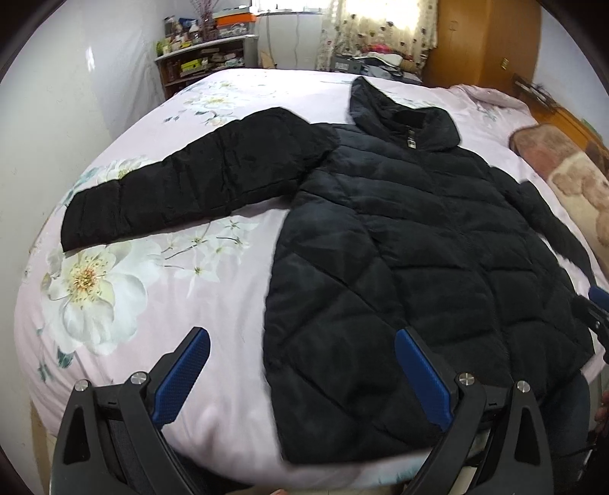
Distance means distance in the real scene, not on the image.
the spot at pixel (270,195) ↔ the spot at pixel (152,317) distance - 0.186 metres
pink flower-printed bed position in the image - (114,273)
depth to the spot at pixel (254,184) - 0.261 metres
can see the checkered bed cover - false
